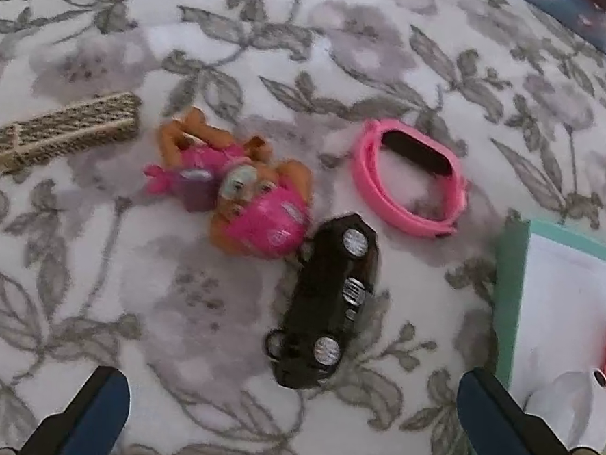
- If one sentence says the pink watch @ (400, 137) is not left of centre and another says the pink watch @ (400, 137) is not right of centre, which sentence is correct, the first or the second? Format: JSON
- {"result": "the first"}
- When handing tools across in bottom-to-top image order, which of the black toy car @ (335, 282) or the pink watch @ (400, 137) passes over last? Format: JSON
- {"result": "the pink watch"}
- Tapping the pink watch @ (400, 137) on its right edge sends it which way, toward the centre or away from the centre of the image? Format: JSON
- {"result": "toward the centre"}
